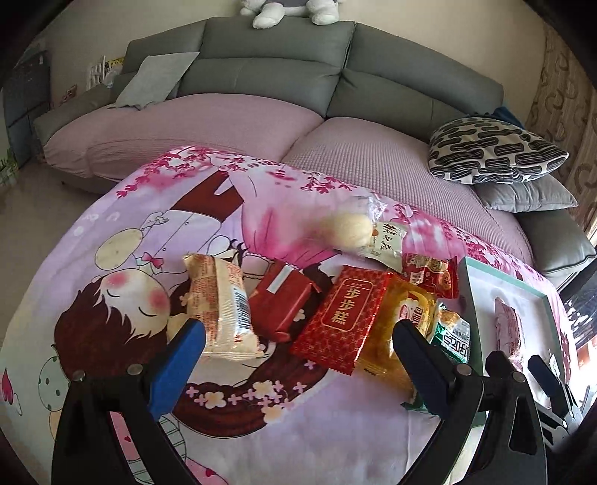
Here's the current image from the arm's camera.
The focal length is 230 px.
<question>Work out how far the point at (472, 310) is from the camera's viewpoint. Use m. No need to be exact. Number only.</question>
<answer>0.21</answer>
<question>How far back from the lens is the point at (248, 212)? Use m. No need to be exact. Number only.</question>
<answer>0.28</answer>
<question>How far away does the point at (421, 281) sit from the point where this was shot? Use m. No need to be exact. Number only.</question>
<answer>0.23</answer>
